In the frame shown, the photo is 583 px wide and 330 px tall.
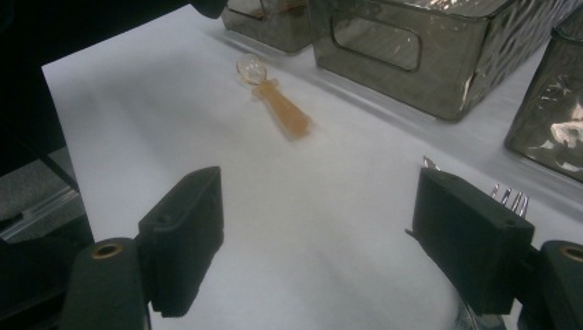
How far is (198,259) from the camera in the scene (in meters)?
0.077

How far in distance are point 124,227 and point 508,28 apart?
0.923 ft

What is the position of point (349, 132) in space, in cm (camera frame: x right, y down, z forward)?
(4.5, -2.5, 22.9)

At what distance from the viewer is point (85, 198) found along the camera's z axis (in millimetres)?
234

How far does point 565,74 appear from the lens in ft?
0.469

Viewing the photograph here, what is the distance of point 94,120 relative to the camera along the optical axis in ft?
1.019

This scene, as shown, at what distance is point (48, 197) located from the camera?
1.235m

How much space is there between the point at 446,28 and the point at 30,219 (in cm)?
152.6

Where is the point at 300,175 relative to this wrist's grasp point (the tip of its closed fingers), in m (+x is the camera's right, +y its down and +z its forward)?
(-0.002, 0.001, 0.098)

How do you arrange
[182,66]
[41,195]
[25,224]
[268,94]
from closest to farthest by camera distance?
[268,94] → [182,66] → [25,224] → [41,195]

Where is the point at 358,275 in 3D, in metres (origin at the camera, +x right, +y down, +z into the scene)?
(0.035, 0.058, 0.157)

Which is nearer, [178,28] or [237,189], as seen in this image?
[237,189]

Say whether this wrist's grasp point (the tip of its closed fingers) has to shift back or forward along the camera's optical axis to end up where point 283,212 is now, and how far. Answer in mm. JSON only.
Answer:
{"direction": "forward", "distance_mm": 80}

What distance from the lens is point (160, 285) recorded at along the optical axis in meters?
0.067

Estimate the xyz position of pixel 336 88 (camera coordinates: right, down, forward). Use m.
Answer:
(0.041, -0.069, 0.269)

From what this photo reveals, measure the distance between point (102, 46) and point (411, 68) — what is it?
447mm

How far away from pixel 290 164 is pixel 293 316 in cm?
10.3

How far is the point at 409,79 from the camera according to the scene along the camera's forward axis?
21.7 centimetres

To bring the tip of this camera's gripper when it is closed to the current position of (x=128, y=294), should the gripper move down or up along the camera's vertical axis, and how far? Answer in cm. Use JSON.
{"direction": "down", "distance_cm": 1.6}

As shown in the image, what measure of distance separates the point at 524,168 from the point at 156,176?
255mm

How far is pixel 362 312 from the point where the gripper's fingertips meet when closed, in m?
0.078

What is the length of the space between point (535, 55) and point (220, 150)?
27.3 centimetres

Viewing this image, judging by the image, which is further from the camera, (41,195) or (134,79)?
(41,195)

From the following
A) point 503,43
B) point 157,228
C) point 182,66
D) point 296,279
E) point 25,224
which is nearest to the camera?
point 157,228

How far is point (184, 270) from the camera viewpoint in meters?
0.068

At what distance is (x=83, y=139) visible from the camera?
29.0cm
